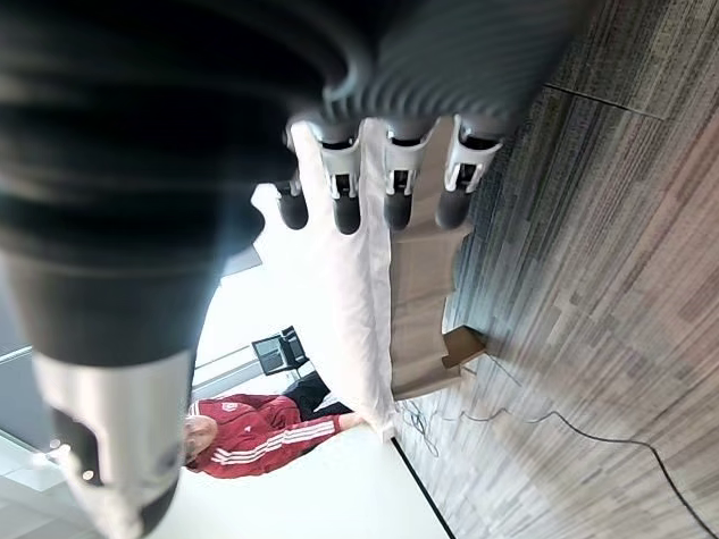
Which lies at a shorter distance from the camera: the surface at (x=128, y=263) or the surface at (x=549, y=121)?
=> surface at (x=128, y=263)
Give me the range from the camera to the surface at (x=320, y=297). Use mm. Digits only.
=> 719
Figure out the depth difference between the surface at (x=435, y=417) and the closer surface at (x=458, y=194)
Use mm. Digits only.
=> 1732
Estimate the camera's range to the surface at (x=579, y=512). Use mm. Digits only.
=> 1168
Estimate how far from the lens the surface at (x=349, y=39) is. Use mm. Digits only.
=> 66
